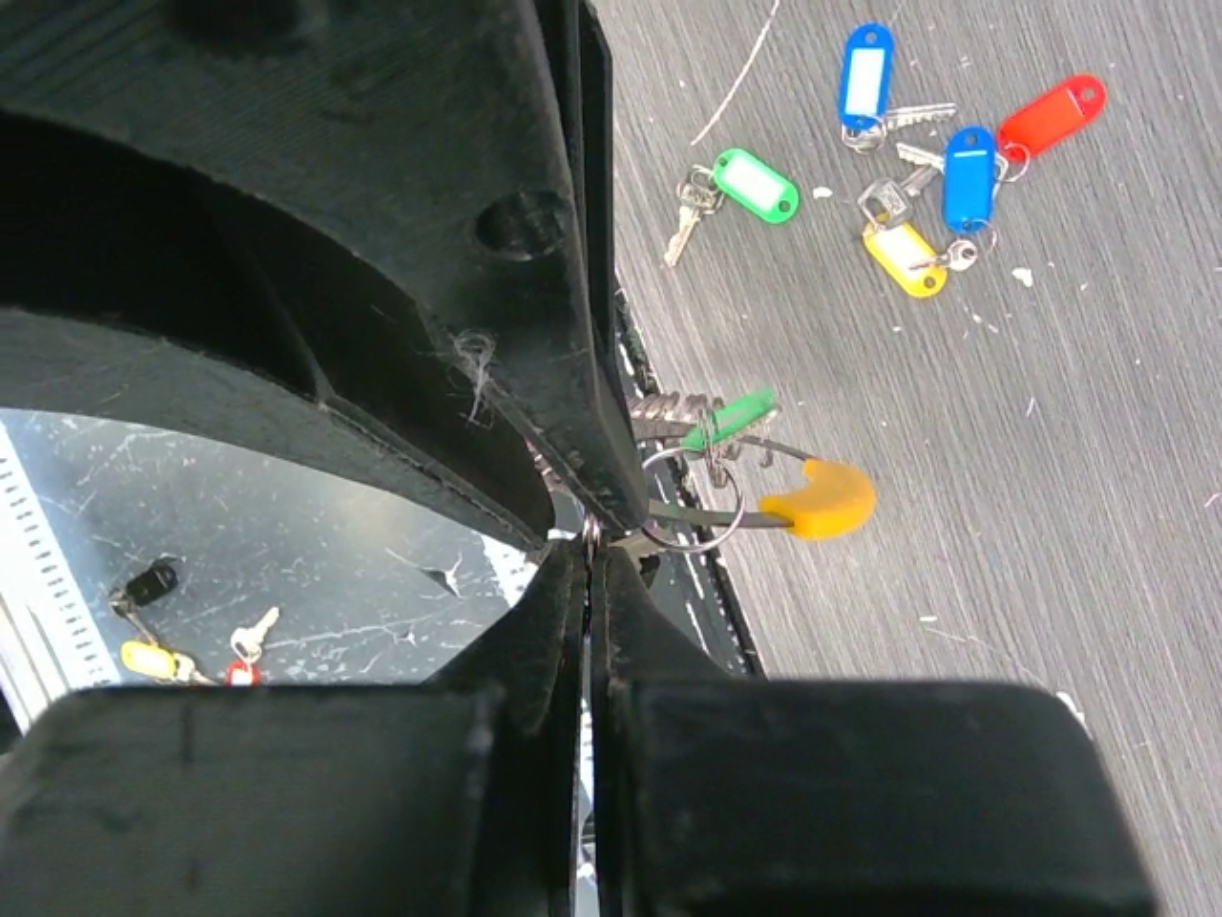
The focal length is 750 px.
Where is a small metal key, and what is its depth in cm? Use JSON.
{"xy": [249, 640], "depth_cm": 52.7}
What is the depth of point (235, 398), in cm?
7.4
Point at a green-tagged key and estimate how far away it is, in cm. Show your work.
Location: (745, 176)
Endpoints: (717, 159), (795, 213)
Size in pixels = sqrt((795 - 717)**2 + (213 - 159)**2) = 95 px
Physical size ~ 4.9 cm
Distance from the camera = focal length * physical size / size in pixels = 750 * 4.9 / 95 = 38.7 cm
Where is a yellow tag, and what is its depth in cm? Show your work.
Location: (898, 247)
Endpoints: (880, 230), (939, 289)
Size in pixels = sqrt((939 - 880)**2 + (289 - 230)**2) = 83 px
Physical size ~ 4.2 cm
Distance from the camera = focal length * physical size / size in pixels = 750 * 4.2 / 83 = 38.0 cm
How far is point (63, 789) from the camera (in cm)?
3.1
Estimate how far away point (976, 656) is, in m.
0.405
